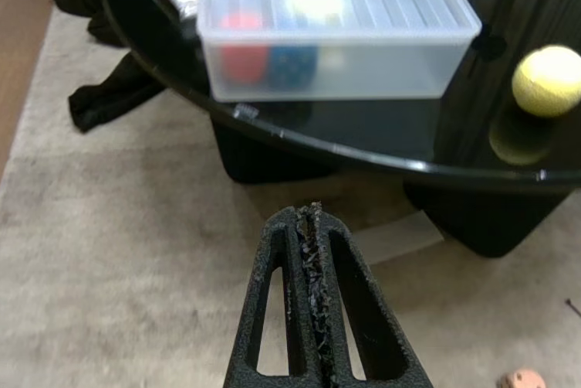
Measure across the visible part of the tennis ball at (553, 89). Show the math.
Physical size ≈ 6.3 cm
Opposite edges: (535, 51), (565, 112)
Size in pixels = sqrt((565 - 535)^2 + (112 - 51)^2) = 68 px
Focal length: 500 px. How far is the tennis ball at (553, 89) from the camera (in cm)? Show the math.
Distance = focal length * physical size / size in pixels = 500 * 6.3 / 68 = 46.3 cm
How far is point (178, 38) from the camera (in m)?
0.57
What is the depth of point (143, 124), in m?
1.08
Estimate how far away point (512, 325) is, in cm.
79.9
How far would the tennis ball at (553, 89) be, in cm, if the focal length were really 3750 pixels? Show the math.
Distance = focal length * physical size / size in pixels = 3750 * 6.3 / 68 = 347.4 cm
